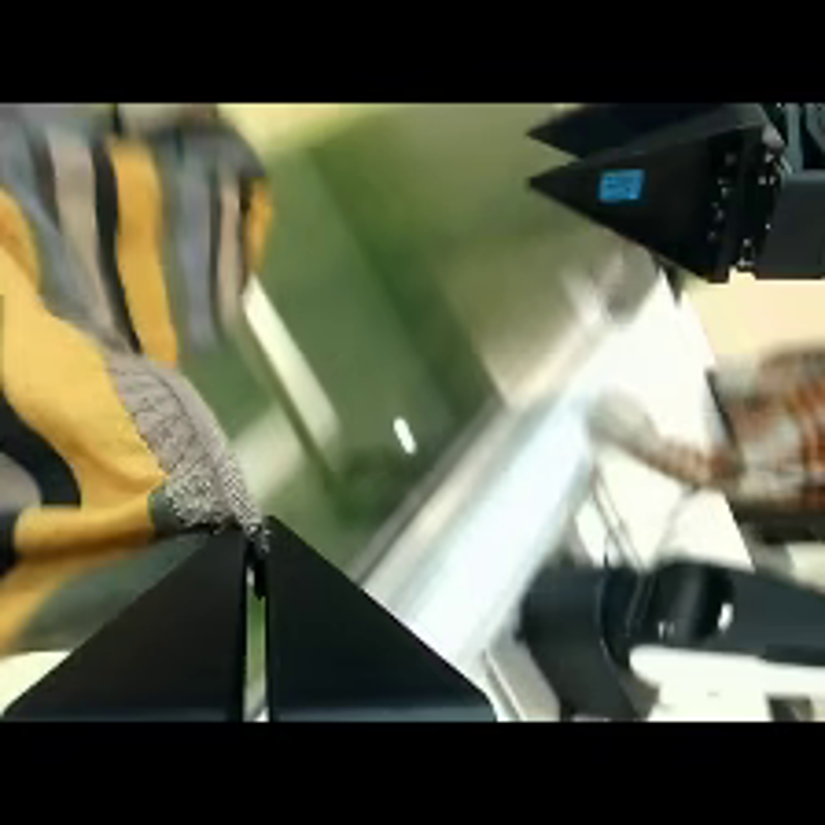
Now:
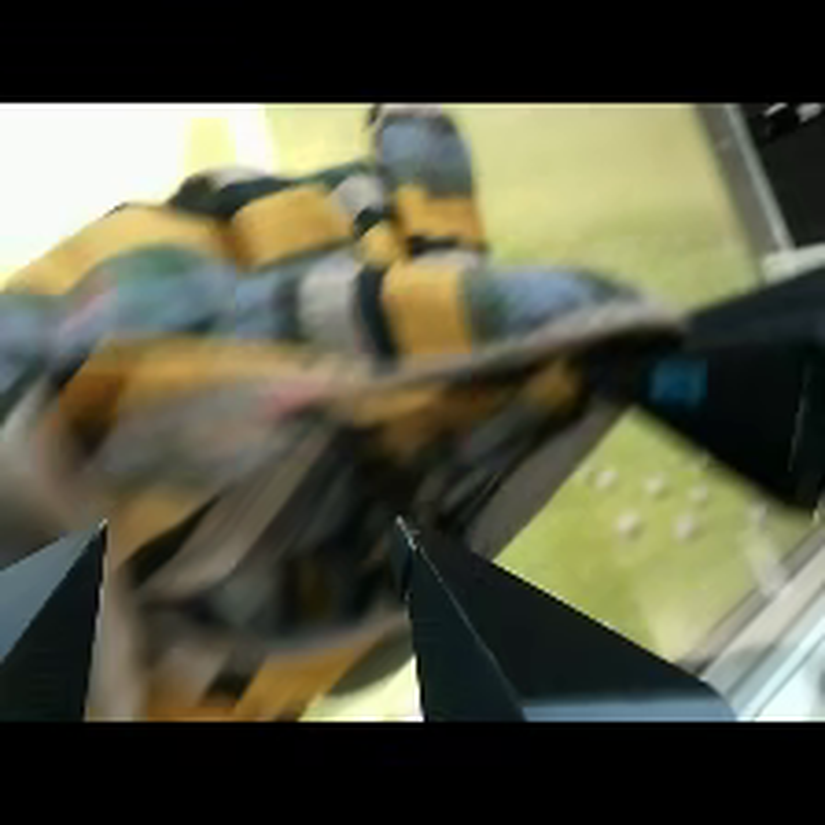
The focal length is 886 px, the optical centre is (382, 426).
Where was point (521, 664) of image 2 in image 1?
on the gripper
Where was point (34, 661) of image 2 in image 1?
on the gripper
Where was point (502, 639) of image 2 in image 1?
on the gripper
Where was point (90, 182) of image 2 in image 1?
out of view
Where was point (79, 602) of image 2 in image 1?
on the gripper
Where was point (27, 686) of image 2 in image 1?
on the gripper
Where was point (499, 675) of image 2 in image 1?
on the gripper
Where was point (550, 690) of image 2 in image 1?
on the gripper
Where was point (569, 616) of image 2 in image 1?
on the gripper
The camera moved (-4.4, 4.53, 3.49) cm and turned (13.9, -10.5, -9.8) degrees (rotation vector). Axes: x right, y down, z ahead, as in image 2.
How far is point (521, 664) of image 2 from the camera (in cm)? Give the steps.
Same point in image 1: it moves with the camera, so can't triangulate
Estimated depth: about 10.7 cm
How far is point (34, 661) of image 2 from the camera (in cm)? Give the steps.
Same point in image 1: it moves with the camera, so can't triangulate
Estimated depth: about 12.4 cm
